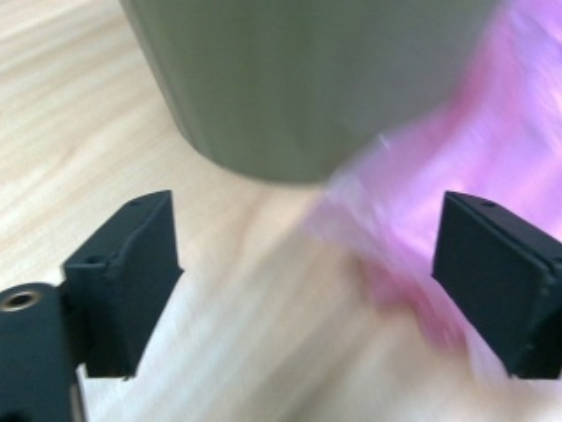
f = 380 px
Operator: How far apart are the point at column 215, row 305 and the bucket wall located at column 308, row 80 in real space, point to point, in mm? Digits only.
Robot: 94
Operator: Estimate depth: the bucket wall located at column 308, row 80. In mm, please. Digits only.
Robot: 135
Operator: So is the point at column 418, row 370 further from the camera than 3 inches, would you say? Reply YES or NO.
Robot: YES
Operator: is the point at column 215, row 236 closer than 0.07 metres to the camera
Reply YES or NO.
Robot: NO
